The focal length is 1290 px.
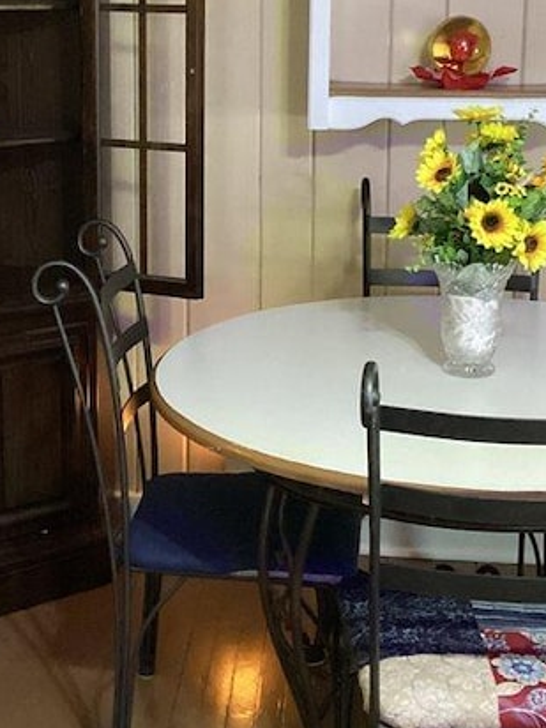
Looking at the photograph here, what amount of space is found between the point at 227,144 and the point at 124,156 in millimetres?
265

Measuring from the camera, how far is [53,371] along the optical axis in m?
2.99

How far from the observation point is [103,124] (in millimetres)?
3031

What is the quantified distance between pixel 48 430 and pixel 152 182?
0.70 metres

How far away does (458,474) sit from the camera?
1934mm

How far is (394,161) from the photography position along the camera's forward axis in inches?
125

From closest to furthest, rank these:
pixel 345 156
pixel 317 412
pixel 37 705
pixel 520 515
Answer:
pixel 520 515, pixel 317 412, pixel 37 705, pixel 345 156

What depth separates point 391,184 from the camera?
3.19 m

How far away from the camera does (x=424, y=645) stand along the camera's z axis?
6.61ft

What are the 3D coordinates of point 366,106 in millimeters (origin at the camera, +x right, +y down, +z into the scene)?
(217, -594, 2959)

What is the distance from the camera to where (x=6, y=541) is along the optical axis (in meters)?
3.01

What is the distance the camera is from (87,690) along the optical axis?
272 cm

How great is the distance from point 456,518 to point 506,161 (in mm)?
730

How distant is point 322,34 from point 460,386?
40.5 inches

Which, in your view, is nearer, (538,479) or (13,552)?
(538,479)

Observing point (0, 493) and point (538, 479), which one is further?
point (0, 493)

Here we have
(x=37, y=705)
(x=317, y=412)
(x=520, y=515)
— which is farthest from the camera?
(x=37, y=705)

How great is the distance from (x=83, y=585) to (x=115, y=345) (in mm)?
893

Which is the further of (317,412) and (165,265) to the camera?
(165,265)

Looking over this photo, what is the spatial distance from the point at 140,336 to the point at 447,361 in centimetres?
67

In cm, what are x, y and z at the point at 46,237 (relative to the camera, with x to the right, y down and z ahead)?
(-56, -31, 315)

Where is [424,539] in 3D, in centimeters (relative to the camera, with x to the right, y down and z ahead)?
(37, 42, 322)

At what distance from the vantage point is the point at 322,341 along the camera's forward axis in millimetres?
2591
